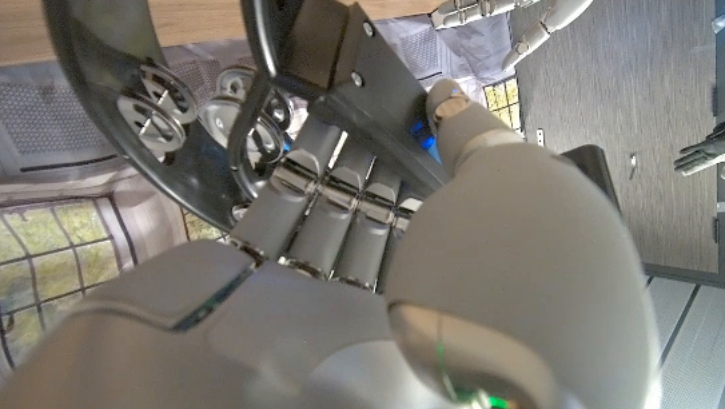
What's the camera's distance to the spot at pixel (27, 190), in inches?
20 in
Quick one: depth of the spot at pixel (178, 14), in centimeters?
51 cm
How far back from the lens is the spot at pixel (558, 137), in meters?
2.50 m
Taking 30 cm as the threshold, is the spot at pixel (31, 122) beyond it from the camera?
yes
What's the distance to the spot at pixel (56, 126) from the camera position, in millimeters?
537 mm
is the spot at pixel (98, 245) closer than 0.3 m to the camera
no
